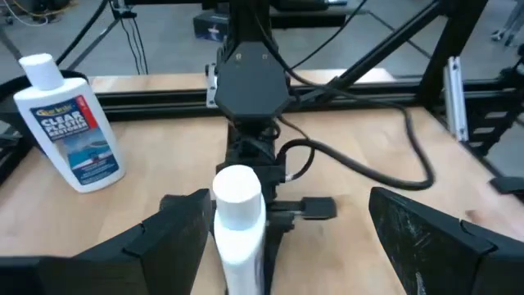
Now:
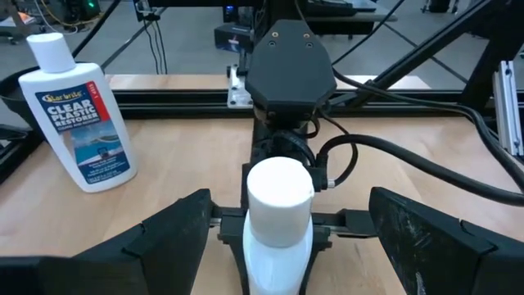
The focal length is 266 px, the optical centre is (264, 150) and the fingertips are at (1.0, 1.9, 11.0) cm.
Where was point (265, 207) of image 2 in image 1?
[225, 203]
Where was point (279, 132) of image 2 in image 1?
[245, 137]
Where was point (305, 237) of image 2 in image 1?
[258, 221]
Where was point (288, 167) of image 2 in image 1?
[242, 174]
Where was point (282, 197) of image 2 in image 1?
[237, 196]
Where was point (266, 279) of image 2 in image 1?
[229, 254]
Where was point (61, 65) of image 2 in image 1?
[52, 83]
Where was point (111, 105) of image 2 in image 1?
[98, 113]
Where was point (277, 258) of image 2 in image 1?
[236, 237]
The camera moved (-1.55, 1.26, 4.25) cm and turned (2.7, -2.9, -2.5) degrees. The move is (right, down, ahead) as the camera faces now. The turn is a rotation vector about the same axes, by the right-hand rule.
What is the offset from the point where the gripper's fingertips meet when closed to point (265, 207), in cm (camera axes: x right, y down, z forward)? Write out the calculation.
Match in image 1: (225, 203)
Lens distortion: small
Without the rotation = (225, 203) rotated by (-2.7, 2.9, 2.5) degrees = (236, 214)
Parallax in x = 236 - 265 = -29 px
Pixels from centre = 236 - 264 = -28 px
Depth = (focal length · move right - pixels from centre · move ahead) / parallax = (266 · (-1.55) - (-28) · 4.25) / (-29) = (-412.3 - (-119)) / (-29) = -293.3 / (-29) = 10.1 cm
Right of the camera = (x - centre x) · depth / focal length = (265 - 264) · 10.1 / 266 = 0.0 cm
Down from the camera = (y - centre y) · depth / focal length = (207 - 150) · 10.1 / 266 = 2.2 cm
From the fingertips = (right, down, depth) - fingertips = (0.0, 2.2, 10.1) - (1.0, 1.9, 11.0) = (-1.0, 0.3, -0.9) cm
Between the fingers? yes
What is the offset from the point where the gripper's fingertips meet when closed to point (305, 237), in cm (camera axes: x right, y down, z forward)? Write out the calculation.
Match in image 1: (258, 221)
Lens distortion: small
Without the rotation = (258, 221) rotated by (-2.7, 2.9, 2.5) degrees = (268, 235)
Parallax in x = 268 - 305 = -37 px
Pixels from centre = 268 - 264 = 4 px
Depth = (focal length · move right - pixels from centre · move ahead) / parallax = (266 · (-1.55) - 4 · 4.25) / (-37) = (-412.3 - 17) / (-37) = -429.3 / (-37) = 11.6 cm
Right of the camera = (x - centre x) · depth / focal length = (305 - 264) · 11.6 / 266 = 1.8 cm
Down from the camera = (y - centre y) · depth / focal length = (237 - 150) · 11.6 / 266 = 3.8 cm
From the fingertips = (right, down, depth) - fingertips = (1.8, 3.8, 11.6) - (1.0, 1.9, 11.0) = (0.8, 1.9, 0.6) cm
Between the fingers? no
